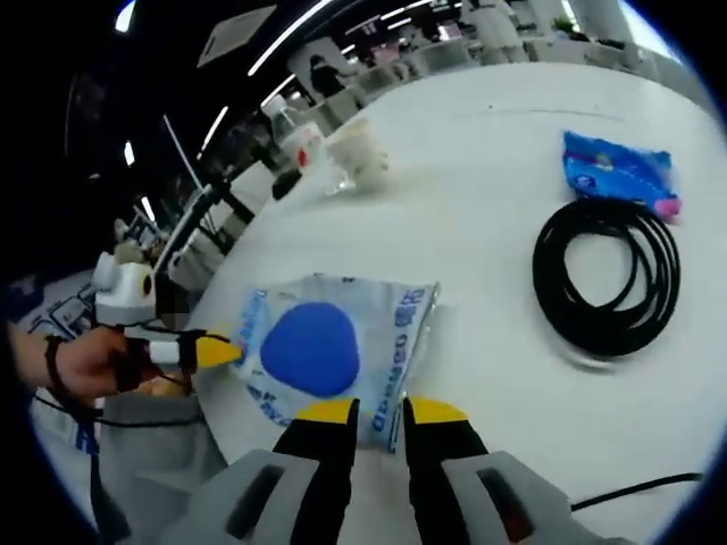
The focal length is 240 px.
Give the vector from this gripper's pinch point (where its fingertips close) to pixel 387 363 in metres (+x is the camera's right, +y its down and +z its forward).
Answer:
(-0.004, -0.009, 0.009)

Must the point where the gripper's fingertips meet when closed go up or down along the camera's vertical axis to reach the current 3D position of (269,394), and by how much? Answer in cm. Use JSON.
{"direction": "down", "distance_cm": 3.9}

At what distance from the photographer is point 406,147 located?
32.5cm

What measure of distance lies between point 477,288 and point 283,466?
0.142m

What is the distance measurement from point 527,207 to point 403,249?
0.111 metres

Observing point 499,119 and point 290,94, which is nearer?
point 499,119

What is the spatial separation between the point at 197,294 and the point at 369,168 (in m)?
1.561

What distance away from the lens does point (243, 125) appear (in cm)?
338.9

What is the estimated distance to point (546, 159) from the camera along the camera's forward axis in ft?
0.561

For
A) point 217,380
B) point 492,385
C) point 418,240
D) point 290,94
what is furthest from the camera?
point 290,94

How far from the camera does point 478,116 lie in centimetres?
28.4

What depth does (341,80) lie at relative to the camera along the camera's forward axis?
7.346 ft

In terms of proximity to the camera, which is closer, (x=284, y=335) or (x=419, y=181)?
(x=284, y=335)

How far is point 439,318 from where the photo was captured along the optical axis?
0.150m

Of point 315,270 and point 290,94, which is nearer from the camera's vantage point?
point 315,270

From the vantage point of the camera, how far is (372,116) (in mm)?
577

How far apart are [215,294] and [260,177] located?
1.575 meters

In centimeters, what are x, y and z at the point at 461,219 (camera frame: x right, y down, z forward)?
(7.2, -5.4, 18.6)

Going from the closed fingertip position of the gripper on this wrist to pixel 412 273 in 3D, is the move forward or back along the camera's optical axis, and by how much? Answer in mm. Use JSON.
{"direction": "forward", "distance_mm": 54}

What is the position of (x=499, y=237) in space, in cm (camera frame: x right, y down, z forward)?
(9.1, -3.5, 15.8)

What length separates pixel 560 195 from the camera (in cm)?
14.5

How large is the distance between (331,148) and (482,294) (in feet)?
0.710

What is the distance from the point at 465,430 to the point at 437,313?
0.088m

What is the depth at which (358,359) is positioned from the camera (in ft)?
0.499

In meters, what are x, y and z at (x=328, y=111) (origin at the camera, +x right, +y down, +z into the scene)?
(-0.667, -2.524, 2.810)

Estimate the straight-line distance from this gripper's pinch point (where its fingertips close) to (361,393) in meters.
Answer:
0.023

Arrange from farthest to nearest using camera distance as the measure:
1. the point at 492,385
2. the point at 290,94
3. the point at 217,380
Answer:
the point at 290,94
the point at 217,380
the point at 492,385
